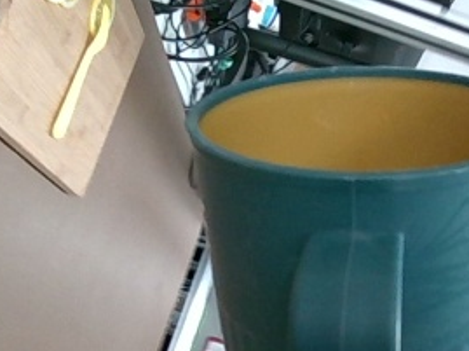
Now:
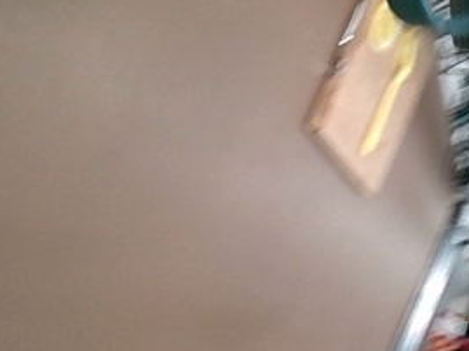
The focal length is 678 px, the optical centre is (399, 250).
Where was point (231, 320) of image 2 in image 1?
out of view
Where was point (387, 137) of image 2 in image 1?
[91, 122]
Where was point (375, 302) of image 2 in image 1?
[112, 330]
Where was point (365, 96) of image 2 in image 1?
[44, 63]
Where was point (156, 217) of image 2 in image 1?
out of view
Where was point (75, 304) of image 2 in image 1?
out of view
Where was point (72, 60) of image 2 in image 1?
out of view
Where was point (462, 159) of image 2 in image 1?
hidden
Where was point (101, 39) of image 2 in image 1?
out of view
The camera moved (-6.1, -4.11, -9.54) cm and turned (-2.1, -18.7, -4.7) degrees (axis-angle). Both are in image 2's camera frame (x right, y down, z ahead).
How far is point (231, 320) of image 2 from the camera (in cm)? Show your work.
Match in image 1: out of view, so can't triangulate
Estimated depth ≈ 73.3 cm
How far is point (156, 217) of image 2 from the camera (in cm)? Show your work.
Match in image 1: out of view, so can't triangulate
Estimated depth ≈ 50.5 cm
